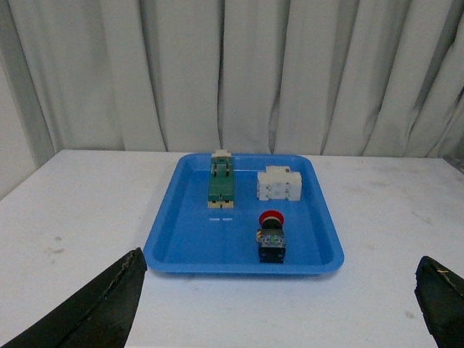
the white blocky component at 278,182 - width (m): 0.075
the white blocky component at 278,182 depth (m): 0.575
the blue tray observed depth (m): 0.502
